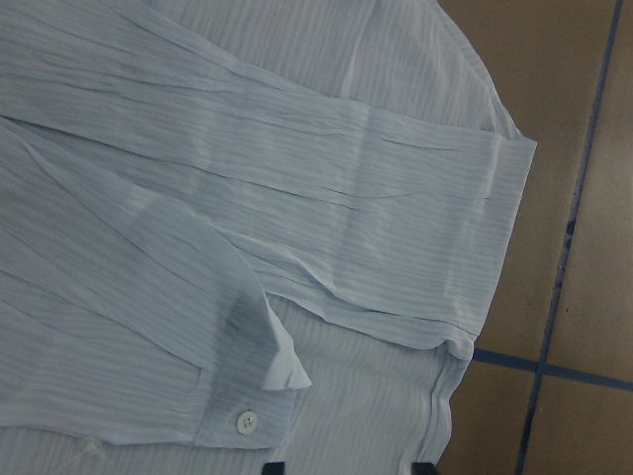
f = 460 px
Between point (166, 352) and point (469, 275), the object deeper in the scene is point (469, 275).
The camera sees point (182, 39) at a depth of 24.0 cm.
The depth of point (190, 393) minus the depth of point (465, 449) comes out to -11.7 cm.
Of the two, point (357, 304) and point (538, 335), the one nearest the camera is point (357, 304).
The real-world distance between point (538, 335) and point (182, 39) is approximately 36.7 cm.
